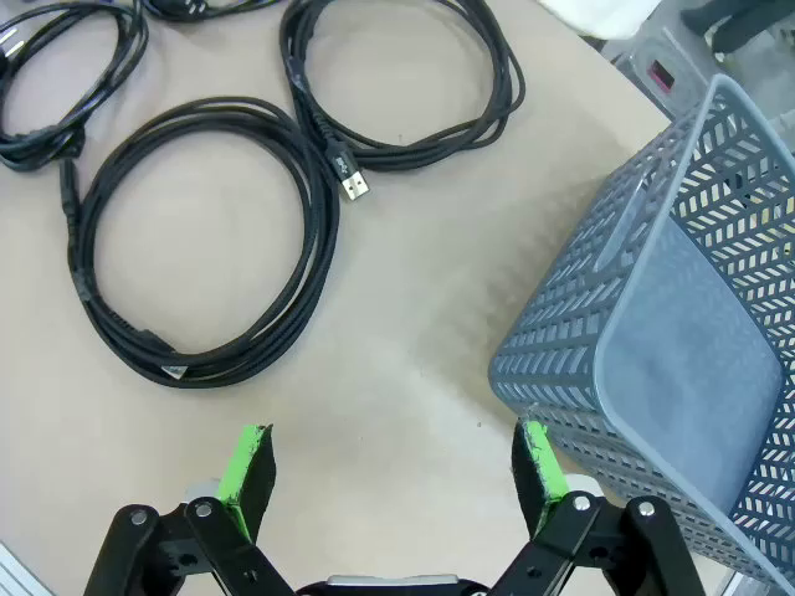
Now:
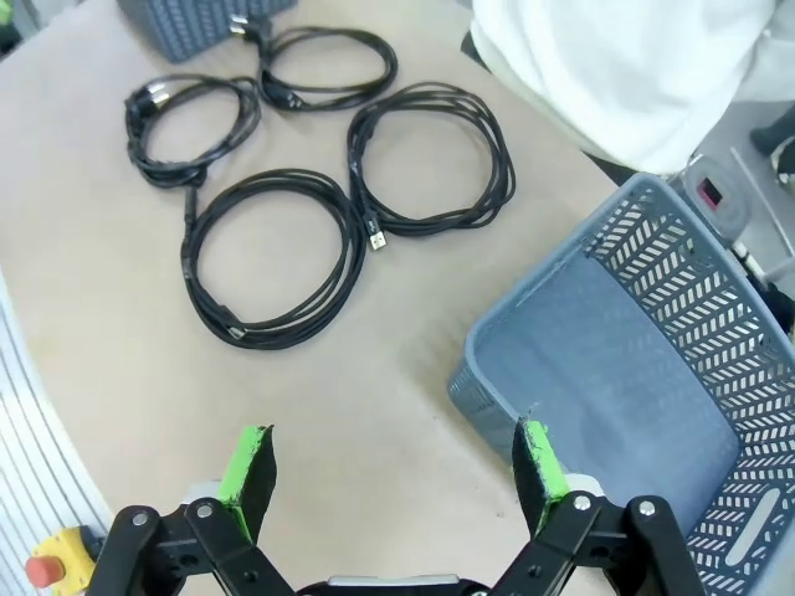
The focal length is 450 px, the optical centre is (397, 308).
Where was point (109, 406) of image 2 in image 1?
[42, 502]
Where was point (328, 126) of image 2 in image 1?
[247, 31]
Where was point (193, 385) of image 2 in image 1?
[137, 454]
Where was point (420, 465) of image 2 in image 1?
[471, 487]
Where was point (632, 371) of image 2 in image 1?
[686, 310]
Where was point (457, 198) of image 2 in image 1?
[452, 107]
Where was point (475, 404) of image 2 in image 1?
[555, 416]
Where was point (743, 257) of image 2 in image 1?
hidden
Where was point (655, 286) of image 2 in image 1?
[707, 207]
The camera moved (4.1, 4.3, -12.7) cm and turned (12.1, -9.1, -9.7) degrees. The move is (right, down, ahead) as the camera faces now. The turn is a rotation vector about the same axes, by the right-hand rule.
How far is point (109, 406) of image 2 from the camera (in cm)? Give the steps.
Same point in image 1: (42, 502)
Lens distortion: too large to triangulate
Depth: about 33.7 cm
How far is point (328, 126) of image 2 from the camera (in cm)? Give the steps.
Same point in image 1: (247, 31)
Lens distortion: too large to triangulate
Depth: about 44.2 cm
